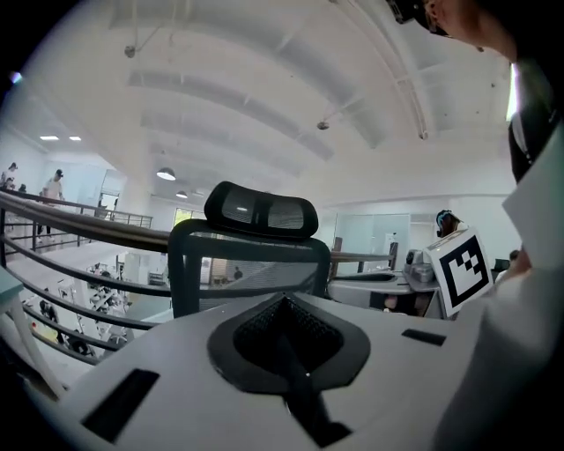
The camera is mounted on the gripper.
depth of the surface at x=209, y=240 ... 347 mm
the surface at x=228, y=136 vs the surface at x=240, y=116 closest ... The surface at x=240, y=116
the surface at x=203, y=266 distance to camera ... 329 mm
